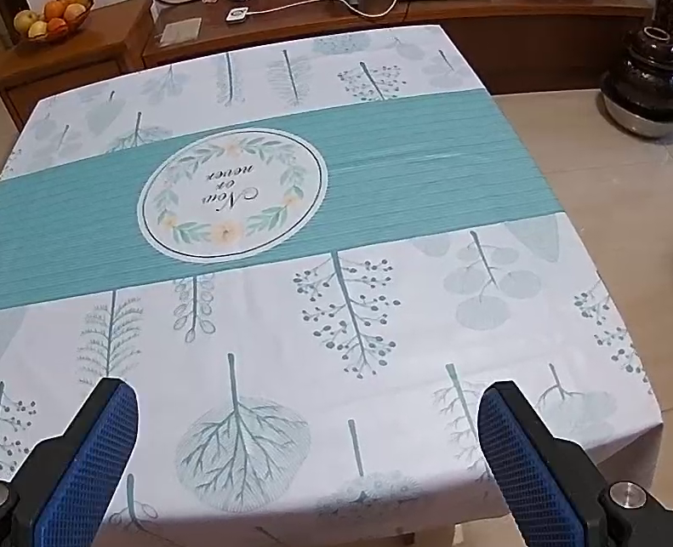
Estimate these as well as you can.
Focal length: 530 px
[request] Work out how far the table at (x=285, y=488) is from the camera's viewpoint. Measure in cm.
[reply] The camera is 34.4 cm from the table at (x=285, y=488).
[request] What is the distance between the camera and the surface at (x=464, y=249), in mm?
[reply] Depth: 467 mm.
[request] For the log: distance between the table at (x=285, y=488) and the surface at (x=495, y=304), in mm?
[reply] My estimate is 225 mm.
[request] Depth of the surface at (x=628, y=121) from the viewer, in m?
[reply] Somewhere near 1.597 m.
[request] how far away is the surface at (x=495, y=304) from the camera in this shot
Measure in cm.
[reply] The surface at (x=495, y=304) sits about 42.6 cm away.
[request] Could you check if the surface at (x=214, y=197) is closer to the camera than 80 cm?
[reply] yes
